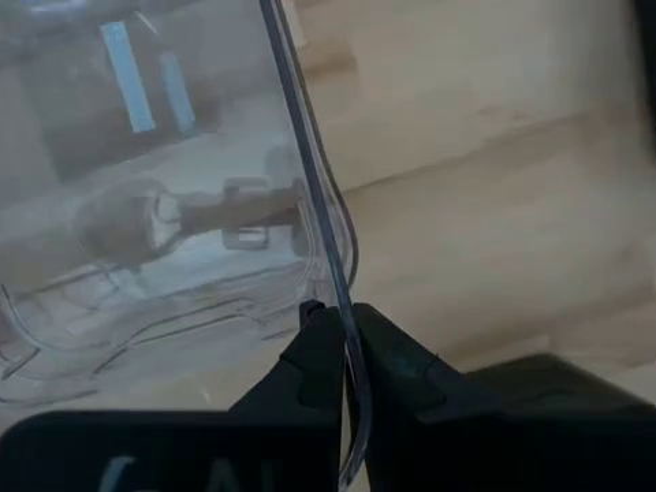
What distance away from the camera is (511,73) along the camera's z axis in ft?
0.916

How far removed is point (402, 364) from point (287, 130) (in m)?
0.223

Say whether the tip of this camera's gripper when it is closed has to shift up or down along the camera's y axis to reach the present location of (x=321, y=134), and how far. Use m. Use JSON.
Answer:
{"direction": "up", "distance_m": 0.089}

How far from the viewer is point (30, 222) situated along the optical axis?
0.902 ft

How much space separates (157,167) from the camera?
0.900 ft

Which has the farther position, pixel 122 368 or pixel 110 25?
pixel 122 368

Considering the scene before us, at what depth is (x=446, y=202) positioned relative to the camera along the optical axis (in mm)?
293

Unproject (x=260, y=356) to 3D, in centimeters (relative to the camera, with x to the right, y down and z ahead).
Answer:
(-4.7, 7.6, 30.5)

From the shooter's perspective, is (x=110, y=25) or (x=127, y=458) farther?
(x=110, y=25)

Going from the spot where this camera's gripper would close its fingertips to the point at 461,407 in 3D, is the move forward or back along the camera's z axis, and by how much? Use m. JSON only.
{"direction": "back", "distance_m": 0.050}

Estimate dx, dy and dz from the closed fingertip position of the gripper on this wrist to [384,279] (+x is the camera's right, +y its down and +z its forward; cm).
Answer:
(3.3, 0.2, 19.1)

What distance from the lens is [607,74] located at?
0.284 m

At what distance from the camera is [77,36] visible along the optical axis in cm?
25.5

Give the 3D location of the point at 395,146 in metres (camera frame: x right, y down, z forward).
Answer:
(0.042, -0.063, 0.283)

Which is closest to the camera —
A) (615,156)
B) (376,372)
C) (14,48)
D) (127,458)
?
(127,458)

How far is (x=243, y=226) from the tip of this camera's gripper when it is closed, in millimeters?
189

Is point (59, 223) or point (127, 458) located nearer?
point (127, 458)

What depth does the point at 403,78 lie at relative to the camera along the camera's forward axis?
0.901 ft

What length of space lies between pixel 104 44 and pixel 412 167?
7.93 inches

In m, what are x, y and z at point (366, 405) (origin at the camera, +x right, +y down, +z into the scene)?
(0.007, 0.029, 0.081)

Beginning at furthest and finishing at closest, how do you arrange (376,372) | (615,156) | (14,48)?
(615,156) > (14,48) > (376,372)

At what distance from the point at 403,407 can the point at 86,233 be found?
27.4 centimetres

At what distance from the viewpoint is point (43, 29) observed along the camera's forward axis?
25.3cm

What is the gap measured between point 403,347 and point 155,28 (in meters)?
0.258

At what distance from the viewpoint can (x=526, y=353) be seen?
1.048 feet

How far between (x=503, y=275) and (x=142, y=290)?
24.4 cm

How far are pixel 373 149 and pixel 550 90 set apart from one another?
116mm
